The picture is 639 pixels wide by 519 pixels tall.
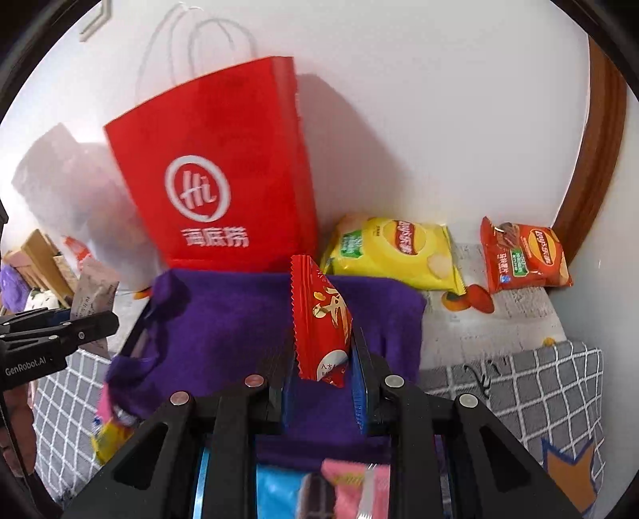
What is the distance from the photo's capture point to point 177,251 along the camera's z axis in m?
0.303

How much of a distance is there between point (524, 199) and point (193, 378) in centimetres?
54.5

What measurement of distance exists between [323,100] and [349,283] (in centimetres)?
22.6

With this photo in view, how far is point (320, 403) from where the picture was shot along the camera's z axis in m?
0.210

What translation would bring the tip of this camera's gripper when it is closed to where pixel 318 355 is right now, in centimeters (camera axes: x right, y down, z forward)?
(-0.3, -0.3, -3.7)

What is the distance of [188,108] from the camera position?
0.162 m

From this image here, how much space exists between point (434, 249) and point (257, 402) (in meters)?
0.300

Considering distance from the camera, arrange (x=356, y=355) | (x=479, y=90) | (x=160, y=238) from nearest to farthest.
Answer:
(x=356, y=355)
(x=479, y=90)
(x=160, y=238)

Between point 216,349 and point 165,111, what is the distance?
0.266m

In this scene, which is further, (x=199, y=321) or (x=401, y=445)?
(x=199, y=321)

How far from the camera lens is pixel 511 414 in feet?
0.554

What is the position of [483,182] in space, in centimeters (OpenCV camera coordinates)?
(24.1, -13.3, 29.7)

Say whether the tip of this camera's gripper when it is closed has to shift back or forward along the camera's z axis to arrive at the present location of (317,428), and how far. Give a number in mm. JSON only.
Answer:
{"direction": "forward", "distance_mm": 63}

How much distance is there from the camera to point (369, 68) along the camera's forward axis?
8.31 inches

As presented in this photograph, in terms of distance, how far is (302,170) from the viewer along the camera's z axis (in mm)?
258

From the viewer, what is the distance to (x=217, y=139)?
0.187 metres

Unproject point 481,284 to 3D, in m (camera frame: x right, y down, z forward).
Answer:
(0.231, 0.020, 0.308)

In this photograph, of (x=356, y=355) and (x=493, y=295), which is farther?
(x=493, y=295)

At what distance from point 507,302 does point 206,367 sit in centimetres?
40.4

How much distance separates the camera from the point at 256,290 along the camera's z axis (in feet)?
1.002

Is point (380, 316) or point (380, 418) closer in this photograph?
point (380, 418)

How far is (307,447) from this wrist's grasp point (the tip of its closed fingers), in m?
0.132

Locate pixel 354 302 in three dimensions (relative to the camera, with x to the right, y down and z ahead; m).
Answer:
(0.036, 0.037, 0.283)

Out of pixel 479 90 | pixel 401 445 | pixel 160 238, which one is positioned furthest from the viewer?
pixel 160 238

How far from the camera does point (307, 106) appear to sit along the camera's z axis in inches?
10.01

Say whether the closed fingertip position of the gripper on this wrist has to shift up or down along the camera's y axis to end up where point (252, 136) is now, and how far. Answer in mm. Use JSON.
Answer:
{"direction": "up", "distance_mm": 152}

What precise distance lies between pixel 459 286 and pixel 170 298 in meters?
0.390
